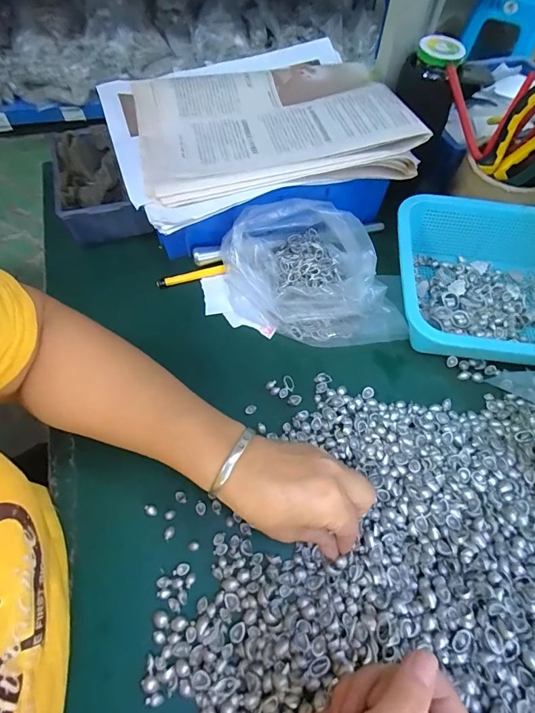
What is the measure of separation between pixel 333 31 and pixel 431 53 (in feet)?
4.860

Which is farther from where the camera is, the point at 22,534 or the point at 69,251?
the point at 69,251

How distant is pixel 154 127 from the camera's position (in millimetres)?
420

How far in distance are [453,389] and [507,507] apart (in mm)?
120

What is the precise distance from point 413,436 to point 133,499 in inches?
9.76

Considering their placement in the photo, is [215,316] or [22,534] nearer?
[22,534]

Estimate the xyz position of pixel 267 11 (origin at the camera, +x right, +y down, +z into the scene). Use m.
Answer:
(0.003, -1.327, 1.445)

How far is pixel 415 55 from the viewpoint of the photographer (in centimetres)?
38.9

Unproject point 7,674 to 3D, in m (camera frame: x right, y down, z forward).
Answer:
(-0.129, 0.158, 0.206)

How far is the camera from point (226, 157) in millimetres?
387

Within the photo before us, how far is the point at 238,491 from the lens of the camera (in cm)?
26.6

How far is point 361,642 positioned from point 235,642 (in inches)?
3.52

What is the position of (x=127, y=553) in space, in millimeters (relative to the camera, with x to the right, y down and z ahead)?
(-109, 154, 316)

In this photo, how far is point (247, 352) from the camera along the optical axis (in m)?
0.407

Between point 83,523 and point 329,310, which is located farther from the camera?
point 329,310

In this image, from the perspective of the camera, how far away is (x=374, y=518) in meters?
0.323

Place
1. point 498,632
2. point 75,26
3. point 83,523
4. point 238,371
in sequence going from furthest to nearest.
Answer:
1. point 75,26
2. point 238,371
3. point 83,523
4. point 498,632

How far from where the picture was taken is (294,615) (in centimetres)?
29.2

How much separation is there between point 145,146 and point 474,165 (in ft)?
1.187

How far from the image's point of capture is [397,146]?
0.368 metres

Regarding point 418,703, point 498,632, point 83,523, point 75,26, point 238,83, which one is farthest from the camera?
point 75,26

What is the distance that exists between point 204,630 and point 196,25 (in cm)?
201.9

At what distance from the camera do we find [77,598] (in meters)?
0.303
